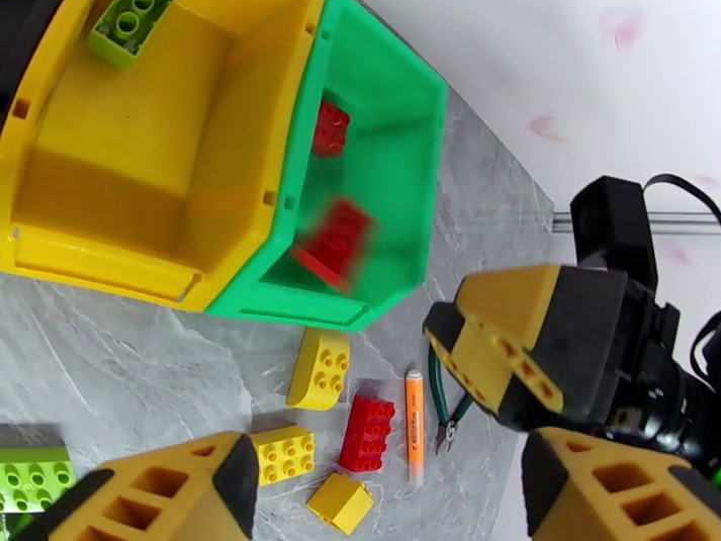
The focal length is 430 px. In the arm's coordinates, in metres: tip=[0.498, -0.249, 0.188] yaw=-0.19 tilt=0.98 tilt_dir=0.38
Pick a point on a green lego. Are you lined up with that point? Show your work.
Green lego: at (121, 31)
Where the gripper would land if lowered straight down: (142, 326)
Offset right in the image ~ -0.031 m
Offset up in the image ~ 0.152 m
Image right, in the arm's axes = (cos(yaw), sin(yaw)) = (cos(-0.19), sin(-0.19)) = (0.982, -0.189)
Image up, in the arm's axes = (-sin(yaw), cos(yaw)) = (0.189, 0.982)
Move = offset right * image right + offset up * image up = -0.031 * (0.982, -0.189) + 0.152 * (0.189, 0.982) = (-0.002, 0.155) m
Target = tip + move = (0.498, -0.249) + (-0.002, 0.155) = (0.496, -0.094) m
Distance to move = sqrt((-0.002)**2 + 0.155**2) = 0.155 m
Lined up (within 0.02 m)? 0.155 >= 0.02, so no
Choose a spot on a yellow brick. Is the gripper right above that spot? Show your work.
Yellow brick: at (319, 379)
Where the gripper would land if lowered straight down: (142, 326)
Offset right in the image ~ 0.113 m
Offset up in the image ~ -0.046 m
Image right, in the arm's axes = (cos(yaw), sin(yaw)) = (cos(-0.19), sin(-0.19)) = (0.982, -0.189)
Image up, in the arm's axes = (-sin(yaw), cos(yaw)) = (0.189, 0.982)
Move = offset right * image right + offset up * image up = 0.113 * (0.982, -0.189) + (-0.046) * (0.189, 0.982) = (0.102, -0.067) m
Target = tip + move = (0.498, -0.249) + (0.102, -0.067) = (0.600, -0.316) m
Distance to move = sqrt(0.102**2 + (-0.067)**2) = 0.122 m
Lined up (within 0.02 m)? 0.122 >= 0.02, so no
